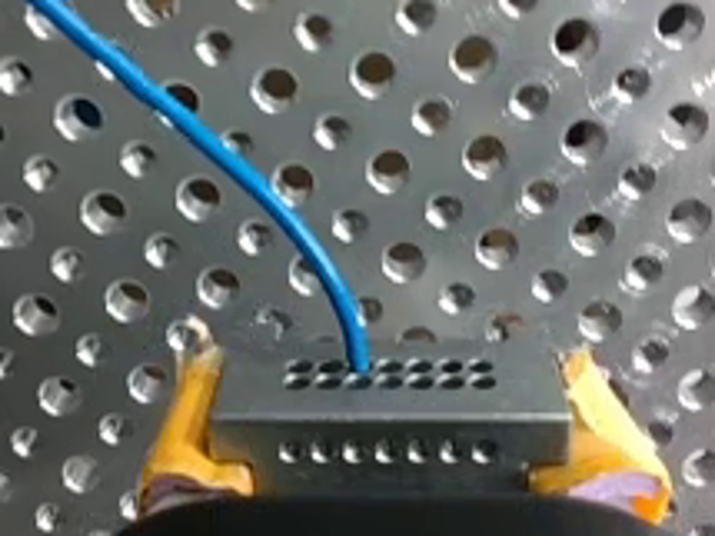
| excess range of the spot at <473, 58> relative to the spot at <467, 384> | 7.5cm |
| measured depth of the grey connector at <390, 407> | 12.2cm |
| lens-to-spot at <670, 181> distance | 20.6cm |
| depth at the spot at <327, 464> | 12.3cm |
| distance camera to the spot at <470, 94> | 20.0cm |
